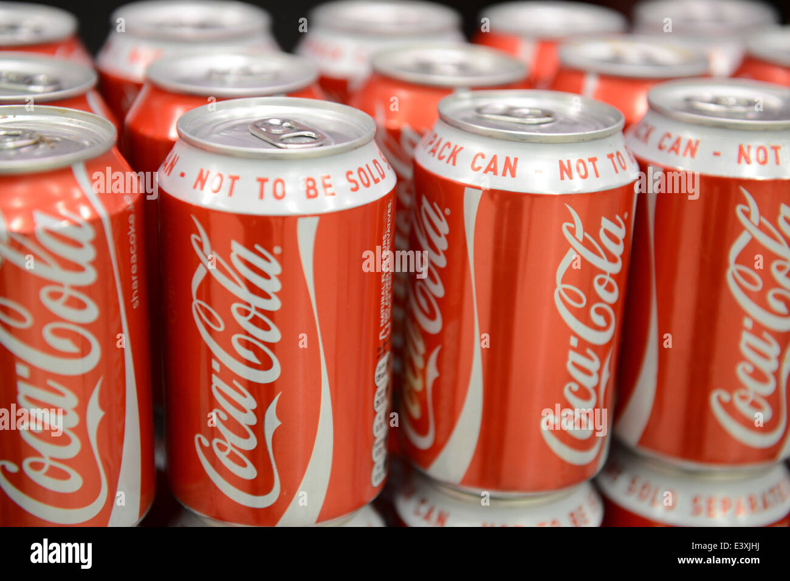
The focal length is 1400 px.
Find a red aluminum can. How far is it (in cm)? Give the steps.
Pixel: (276, 312)
Opposite edges: (276, 97), (276, 523)
Size in the image = 523 - 97 = 426 px
Actual size ~ 11.4 cm
Depth = focal length * actual size / size in the image = 1400 * 11.4 / 426 = 37.5 cm
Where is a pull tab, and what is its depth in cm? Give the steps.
Pixel: (514, 113)
Opposite edges: (474, 110), (555, 118)
Size in the image = sqrt((555 - 474)**2 + (118 - 110)**2) = 81 px
Actual size ~ 2.4 cm
Depth = focal length * actual size / size in the image = 1400 * 2.4 / 81 = 41.5 cm
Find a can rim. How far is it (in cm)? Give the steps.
Pixel: (276, 152)
Opposite edges: (176, 127), (375, 129)
Size in the image = sqrt((375 - 176)**2 + (129 - 127)**2) = 199 px
Actual size ~ 5.4 cm
Depth = focal length * actual size / size in the image = 1400 * 5.4 / 199 = 38.0 cm
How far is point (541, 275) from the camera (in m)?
0.390
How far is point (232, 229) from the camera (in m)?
0.358
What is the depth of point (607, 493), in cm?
46.2
